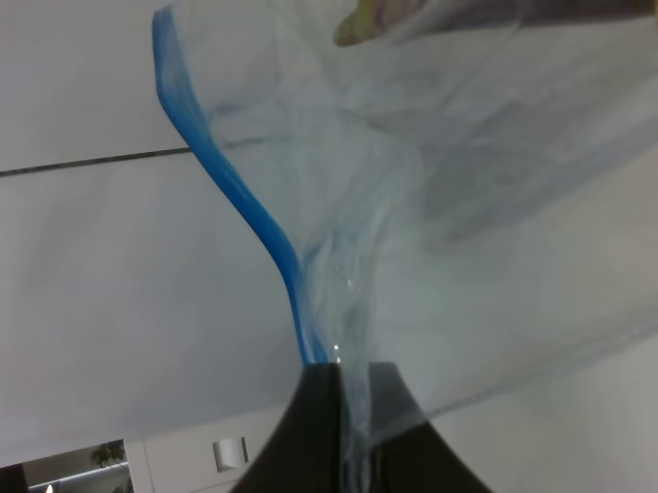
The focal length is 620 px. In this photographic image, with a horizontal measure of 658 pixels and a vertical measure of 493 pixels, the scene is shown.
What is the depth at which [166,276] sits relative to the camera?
0.444 m

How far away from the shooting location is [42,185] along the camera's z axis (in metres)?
0.447

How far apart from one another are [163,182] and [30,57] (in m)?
0.131

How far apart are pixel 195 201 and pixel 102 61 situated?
0.405 feet

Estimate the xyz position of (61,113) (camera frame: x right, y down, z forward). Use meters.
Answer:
(-0.193, -0.099, 0.454)

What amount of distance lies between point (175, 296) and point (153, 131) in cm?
12.2

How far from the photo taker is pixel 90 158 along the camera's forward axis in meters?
0.454

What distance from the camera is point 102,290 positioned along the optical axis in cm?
43.9

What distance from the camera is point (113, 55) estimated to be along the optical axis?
1.501ft

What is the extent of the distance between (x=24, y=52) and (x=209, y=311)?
0.753 feet

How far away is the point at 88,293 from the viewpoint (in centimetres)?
43.8

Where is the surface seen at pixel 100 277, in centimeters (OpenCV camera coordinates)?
(-16.0, 1.9, 43.9)

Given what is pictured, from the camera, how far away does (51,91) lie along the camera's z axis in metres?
0.454

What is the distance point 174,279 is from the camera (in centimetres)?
44.4

